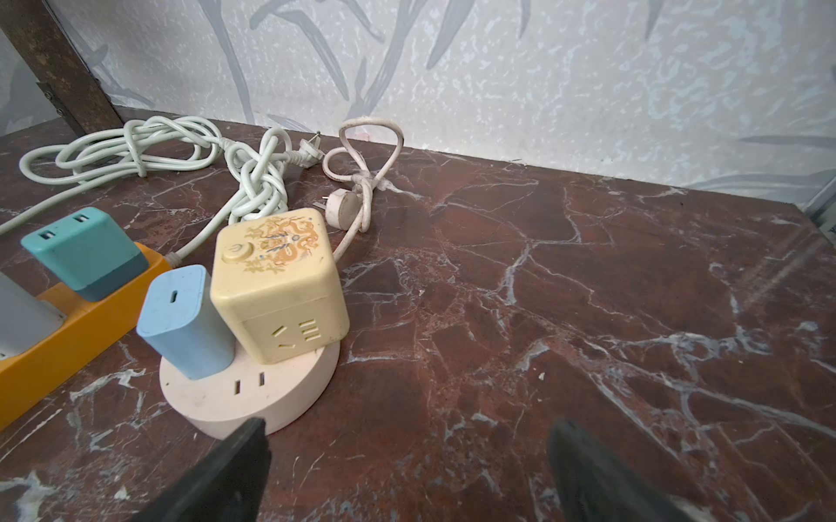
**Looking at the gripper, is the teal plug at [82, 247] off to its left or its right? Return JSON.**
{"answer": "left"}

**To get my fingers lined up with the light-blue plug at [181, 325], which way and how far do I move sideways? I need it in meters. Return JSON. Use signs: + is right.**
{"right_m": -0.109}

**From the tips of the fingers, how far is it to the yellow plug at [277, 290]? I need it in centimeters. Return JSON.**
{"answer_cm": 8.4}

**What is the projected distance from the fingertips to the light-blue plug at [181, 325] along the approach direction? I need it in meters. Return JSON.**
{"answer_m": 0.050}

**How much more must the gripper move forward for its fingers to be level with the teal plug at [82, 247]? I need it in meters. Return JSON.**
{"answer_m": 0.108}

